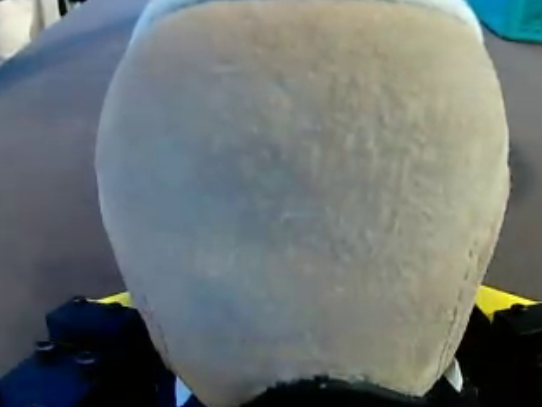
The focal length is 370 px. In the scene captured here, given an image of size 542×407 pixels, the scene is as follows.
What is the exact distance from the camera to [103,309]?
81 millimetres

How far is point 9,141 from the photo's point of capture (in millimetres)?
238

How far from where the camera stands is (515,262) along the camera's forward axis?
13.2 cm

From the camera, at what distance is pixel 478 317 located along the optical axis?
78 millimetres

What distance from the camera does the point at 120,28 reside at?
1.322 ft

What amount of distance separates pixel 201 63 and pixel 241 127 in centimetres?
1.1

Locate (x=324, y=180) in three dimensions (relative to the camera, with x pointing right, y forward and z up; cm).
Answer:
(0.7, 4.9, 0.3)

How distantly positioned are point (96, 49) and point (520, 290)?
43.5 centimetres

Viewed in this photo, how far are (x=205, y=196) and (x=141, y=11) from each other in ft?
1.701

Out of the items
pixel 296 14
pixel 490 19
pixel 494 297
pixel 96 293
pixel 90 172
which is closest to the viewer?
pixel 296 14

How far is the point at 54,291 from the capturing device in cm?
14.4

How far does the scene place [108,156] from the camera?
2.24 inches

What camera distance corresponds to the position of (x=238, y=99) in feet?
0.157

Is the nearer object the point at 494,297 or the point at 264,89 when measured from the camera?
the point at 264,89

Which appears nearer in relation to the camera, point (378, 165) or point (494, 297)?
point (378, 165)

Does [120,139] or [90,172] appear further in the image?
[90,172]

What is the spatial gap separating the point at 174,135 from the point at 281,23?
0.022 meters

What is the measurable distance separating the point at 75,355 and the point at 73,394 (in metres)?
0.012

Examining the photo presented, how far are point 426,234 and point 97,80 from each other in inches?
12.68

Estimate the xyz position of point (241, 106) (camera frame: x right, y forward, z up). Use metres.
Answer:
(-0.004, 0.048, 0.013)

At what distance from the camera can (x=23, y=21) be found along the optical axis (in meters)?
0.824

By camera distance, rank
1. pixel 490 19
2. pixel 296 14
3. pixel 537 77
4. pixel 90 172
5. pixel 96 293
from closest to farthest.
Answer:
pixel 296 14, pixel 96 293, pixel 90 172, pixel 537 77, pixel 490 19

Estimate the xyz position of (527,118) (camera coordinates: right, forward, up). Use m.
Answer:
(0.178, 0.203, 0.054)
